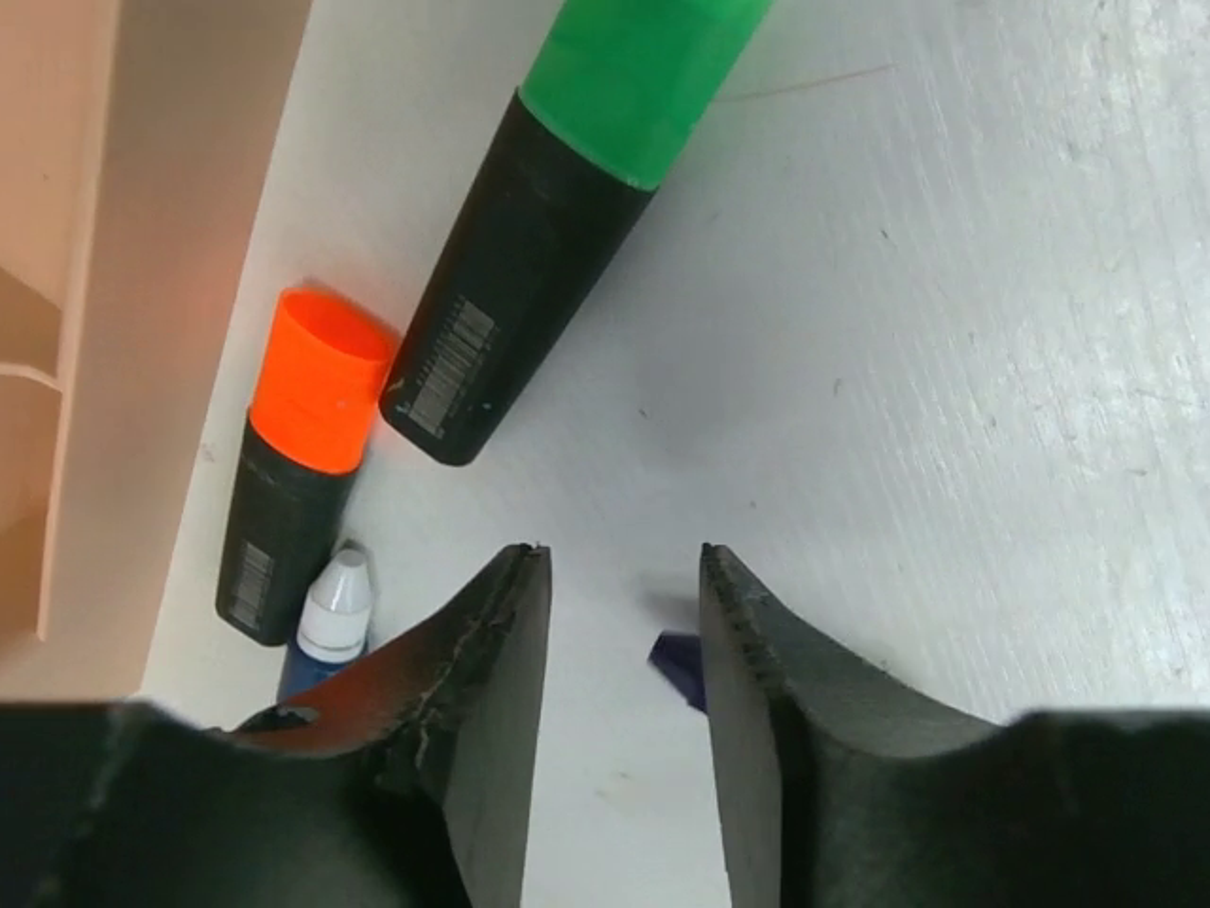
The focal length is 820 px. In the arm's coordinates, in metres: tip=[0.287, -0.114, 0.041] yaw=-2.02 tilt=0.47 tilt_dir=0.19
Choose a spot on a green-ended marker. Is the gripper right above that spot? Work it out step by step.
Green-ended marker: at (639, 55)
Where the gripper would land: (655, 505)
Gap right in the picture ≈ 0.001 m
Gap up in the picture ≈ 0.083 m
Picture right, in the arm's axes = (cos(yaw), sin(yaw)) = (cos(-2.02), sin(-2.02)) = (-0.434, -0.901)
Picture up, in the arm's axes = (-sin(yaw), cos(yaw)) = (0.901, -0.434)
Move = gap right · picture right + gap up · picture up = 0.001 · (-0.434, -0.901) + 0.083 · (0.901, -0.434) = (0.074, -0.037) m
New position = tip + move = (0.287, -0.114) + (0.074, -0.037) = (0.361, -0.151) m
Length of the move = √(0.074² + (-0.037)²) = 0.083 m
Lined up (within 0.02 m)? 0.083 ≥ 0.02, so no
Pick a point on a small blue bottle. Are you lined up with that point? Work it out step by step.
Small blue bottle: at (328, 644)
Where the gripper would land: (655, 505)
Gap right in the picture ≈ -0.079 m
Gap up in the picture ≈ -0.048 m
Picture right, in the arm's axes = (cos(yaw), sin(yaw)) = (cos(-2.02), sin(-2.02)) = (-0.434, -0.901)
Picture up, in the arm's axes = (-sin(yaw), cos(yaw)) = (0.901, -0.434)
Move = gap right · picture right + gap up · picture up = -0.079 · (-0.434, -0.901) + (-0.048) · (0.901, -0.434) = (-0.009, 0.092) m
New position = tip + move = (0.287, -0.114) + (-0.009, 0.092) = (0.278, -0.022) m
Length of the move = √((-0.009)² + 0.092²) = 0.092 m
Lined up (within 0.02 m)? 0.092 ≥ 0.02, so no
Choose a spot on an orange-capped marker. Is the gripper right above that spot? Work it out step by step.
Orange-capped marker: at (333, 349)
Where the gripper would land: (655, 505)
Gap right in the picture ≈ -0.063 m
Gap up in the picture ≈ 0.031 m
Picture right, in the arm's axes = (cos(yaw), sin(yaw)) = (cos(-2.02), sin(-2.02)) = (-0.434, -0.901)
Picture up, in the arm's axes = (-sin(yaw), cos(yaw)) = (0.901, -0.434)
Move = gap right · picture right + gap up · picture up = -0.063 · (-0.434, -0.901) + 0.031 · (0.901, -0.434) = (0.055, 0.043) m
New position = tip + move = (0.287, -0.114) + (0.055, 0.043) = (0.342, -0.071) m
Length of the move = √(0.055² + 0.043²) = 0.070 m
Lined up (within 0.02 m)? 0.070 ≥ 0.02, so no
